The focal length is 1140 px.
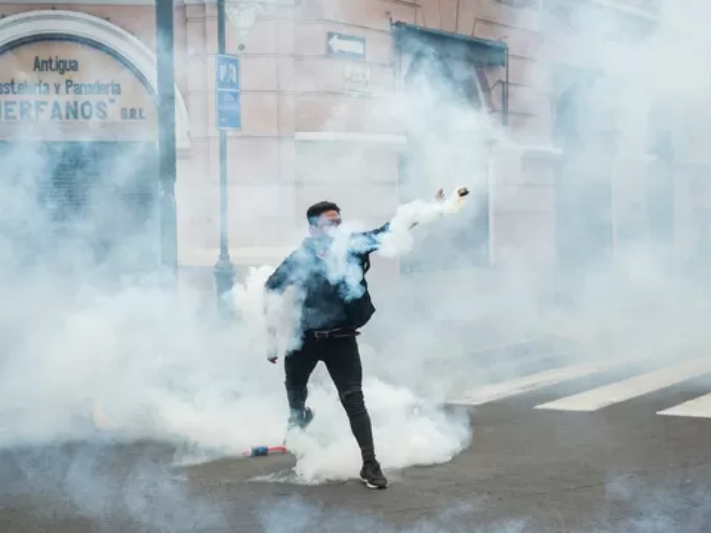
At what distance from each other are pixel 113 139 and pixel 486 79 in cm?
392

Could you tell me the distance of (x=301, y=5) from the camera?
11.8 m

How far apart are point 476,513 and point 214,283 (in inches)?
277

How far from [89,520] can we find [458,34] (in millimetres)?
7995

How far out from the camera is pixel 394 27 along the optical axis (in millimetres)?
11446

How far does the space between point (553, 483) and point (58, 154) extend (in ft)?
23.7

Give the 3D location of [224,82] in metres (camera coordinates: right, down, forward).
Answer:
(-1.21, -1.70, 10.51)

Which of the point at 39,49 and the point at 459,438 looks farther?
the point at 39,49

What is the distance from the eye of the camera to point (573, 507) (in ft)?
18.2

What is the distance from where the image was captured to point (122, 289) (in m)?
9.48

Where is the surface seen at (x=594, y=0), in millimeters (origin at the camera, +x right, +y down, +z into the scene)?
(2092, -2325, 10013)

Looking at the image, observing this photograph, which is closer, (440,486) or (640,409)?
(440,486)

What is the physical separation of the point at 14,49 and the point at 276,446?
6.76 meters

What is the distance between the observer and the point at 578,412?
8.34 meters

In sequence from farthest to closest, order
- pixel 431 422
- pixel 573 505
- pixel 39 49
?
1. pixel 39 49
2. pixel 431 422
3. pixel 573 505

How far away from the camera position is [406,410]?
729cm

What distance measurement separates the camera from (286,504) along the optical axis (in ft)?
18.5

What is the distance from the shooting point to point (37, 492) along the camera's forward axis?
596 centimetres

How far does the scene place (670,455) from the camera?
6727mm

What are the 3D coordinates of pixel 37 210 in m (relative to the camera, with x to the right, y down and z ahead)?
(-3.04, -0.53, 10.88)

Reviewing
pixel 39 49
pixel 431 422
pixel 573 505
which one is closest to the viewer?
pixel 573 505

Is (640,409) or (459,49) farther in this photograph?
(459,49)

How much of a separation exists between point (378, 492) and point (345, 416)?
130 centimetres
